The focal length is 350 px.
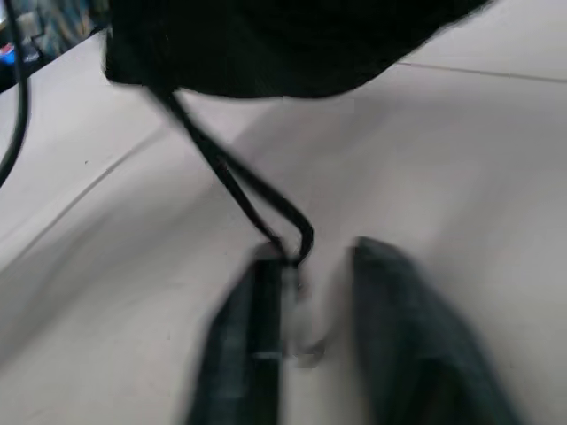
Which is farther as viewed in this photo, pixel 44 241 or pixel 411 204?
pixel 44 241

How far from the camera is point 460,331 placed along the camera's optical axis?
0.214 feet

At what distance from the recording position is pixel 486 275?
0.10 metres

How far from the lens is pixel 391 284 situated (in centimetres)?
7.2

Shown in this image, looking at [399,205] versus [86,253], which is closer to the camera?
[399,205]

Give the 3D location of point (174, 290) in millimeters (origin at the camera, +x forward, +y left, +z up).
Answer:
(131, 39, -29)

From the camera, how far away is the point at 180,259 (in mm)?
140

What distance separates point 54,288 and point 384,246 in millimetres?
153

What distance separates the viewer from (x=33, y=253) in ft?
0.61

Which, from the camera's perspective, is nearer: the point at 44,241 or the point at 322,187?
the point at 322,187

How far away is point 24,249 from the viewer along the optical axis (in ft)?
0.63

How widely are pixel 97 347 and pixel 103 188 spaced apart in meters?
0.11

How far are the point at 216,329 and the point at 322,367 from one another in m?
0.03

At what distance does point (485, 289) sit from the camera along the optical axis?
0.09 m

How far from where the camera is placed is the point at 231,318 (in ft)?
0.23

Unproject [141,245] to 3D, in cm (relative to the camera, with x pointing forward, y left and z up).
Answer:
(15.8, 6.2, -1.5)

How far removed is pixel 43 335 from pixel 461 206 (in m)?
0.17

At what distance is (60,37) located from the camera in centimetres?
80.4

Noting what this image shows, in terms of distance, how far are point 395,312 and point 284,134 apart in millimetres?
118

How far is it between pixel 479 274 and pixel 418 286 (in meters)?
0.04

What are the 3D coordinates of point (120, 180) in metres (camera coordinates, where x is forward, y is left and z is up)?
(0.203, 0.092, 0.019)
